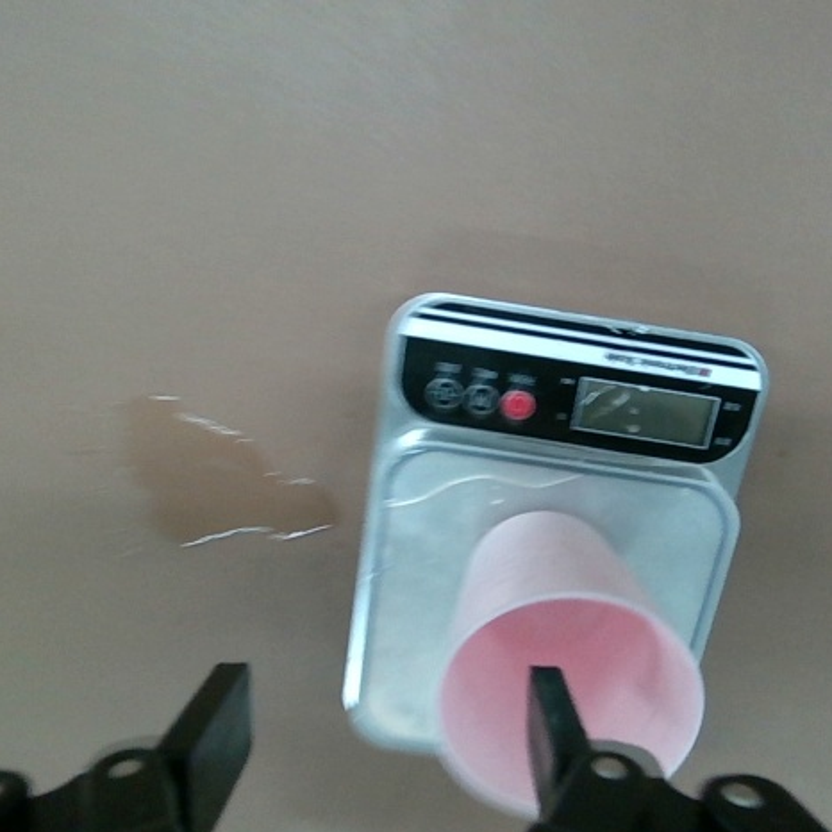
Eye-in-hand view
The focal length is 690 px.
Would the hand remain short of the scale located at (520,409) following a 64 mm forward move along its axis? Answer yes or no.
Yes

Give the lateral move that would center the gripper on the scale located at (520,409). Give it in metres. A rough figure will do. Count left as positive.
-0.04

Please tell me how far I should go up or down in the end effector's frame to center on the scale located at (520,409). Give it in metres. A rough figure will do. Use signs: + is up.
0.06

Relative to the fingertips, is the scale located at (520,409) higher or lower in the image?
Higher

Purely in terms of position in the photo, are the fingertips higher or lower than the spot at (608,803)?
Higher

